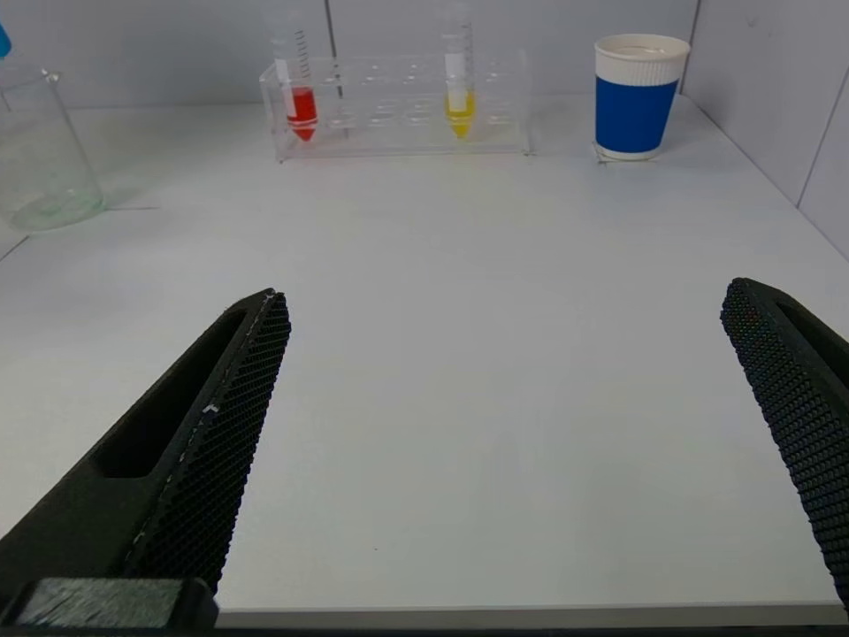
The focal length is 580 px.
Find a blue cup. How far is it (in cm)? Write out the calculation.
Position in the image: (639, 60)
Edge pixels: (596, 97), (673, 97)
Span in pixels = 673 - 596 = 77 px
Physical span ≈ 6.3 cm
Depth = focal length · physical span / span in pixels = 580 · 6.3 / 77 = 47.5 cm
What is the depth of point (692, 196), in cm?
45.9
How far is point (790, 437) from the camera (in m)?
0.099
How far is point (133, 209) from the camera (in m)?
0.468
